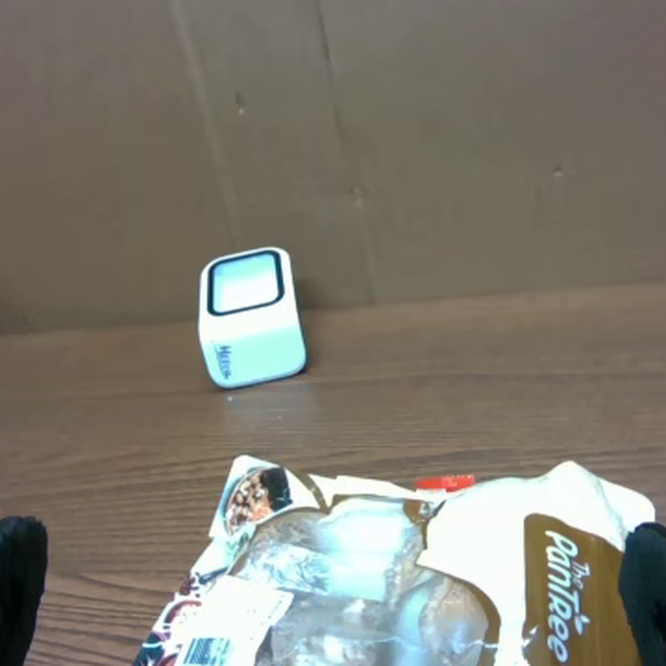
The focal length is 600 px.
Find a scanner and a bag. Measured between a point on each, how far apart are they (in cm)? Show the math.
Scanner: pixel (250, 317), depth: about 52.7 cm
Bag: pixel (419, 574), depth: about 25.7 cm
Gap in the image plane: about 16.1 cm
Depth gap = 52.7 - 25.7 = 27.0 cm
Total distance = sqrt(gap in the image plane^2 + depth gap^2) = sqrt(16.1^2 + 27.0^2) = 31.4 cm
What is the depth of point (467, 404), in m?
0.447
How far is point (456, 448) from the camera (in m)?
0.404
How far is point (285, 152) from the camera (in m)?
0.606
